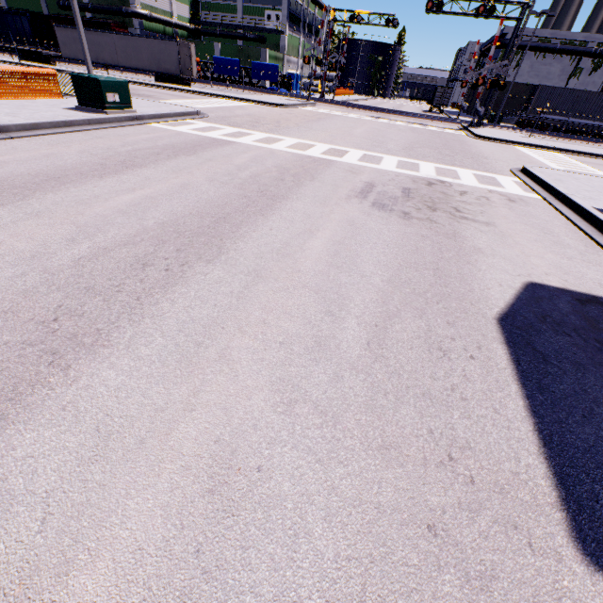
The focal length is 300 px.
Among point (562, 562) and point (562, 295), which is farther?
point (562, 295)

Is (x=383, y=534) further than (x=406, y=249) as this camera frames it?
No

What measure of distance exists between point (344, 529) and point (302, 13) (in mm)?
75616

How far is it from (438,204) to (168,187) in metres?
6.41

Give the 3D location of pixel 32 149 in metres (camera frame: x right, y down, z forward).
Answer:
(-6.74, -3.81, 7.55)

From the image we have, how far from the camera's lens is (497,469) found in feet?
7.38

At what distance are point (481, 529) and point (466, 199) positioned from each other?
847 centimetres

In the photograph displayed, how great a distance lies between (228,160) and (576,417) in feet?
30.4

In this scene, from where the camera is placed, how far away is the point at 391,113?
32.2 meters

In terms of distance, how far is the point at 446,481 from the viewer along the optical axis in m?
2.13

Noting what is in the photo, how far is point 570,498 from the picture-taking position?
7.01ft

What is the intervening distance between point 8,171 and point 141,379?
6.73 meters

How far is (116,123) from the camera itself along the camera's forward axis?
1111cm

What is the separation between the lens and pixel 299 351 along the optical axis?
299cm

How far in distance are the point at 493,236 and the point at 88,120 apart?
12.9 meters

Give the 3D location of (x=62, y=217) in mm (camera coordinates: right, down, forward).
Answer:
(-3769, -1331, 4758)

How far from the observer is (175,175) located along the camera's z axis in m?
7.13

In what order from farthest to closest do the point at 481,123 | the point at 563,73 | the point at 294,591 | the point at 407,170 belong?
the point at 563,73 > the point at 481,123 > the point at 407,170 > the point at 294,591

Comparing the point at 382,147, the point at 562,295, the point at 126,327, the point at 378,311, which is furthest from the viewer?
the point at 382,147

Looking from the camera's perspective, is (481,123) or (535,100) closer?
(481,123)

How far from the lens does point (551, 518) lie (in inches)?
79.5

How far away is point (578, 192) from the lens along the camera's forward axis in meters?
9.50

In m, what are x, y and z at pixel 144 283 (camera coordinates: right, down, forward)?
(-1.88, -0.22, 3.61)
